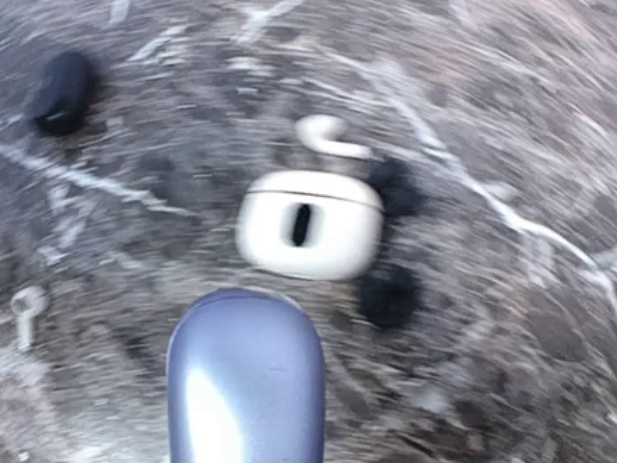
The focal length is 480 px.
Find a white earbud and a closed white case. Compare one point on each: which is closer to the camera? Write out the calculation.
White earbud: at (328, 134), depth ~ 21.6 cm
Closed white case: at (309, 224), depth ~ 18.3 cm
Comparison: 18.3 < 21.6
Answer: closed white case
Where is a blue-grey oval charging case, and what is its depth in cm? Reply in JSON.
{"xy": [246, 428], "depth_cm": 7.3}
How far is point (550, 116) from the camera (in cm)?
19.6
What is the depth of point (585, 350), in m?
0.15
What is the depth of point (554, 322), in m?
0.16
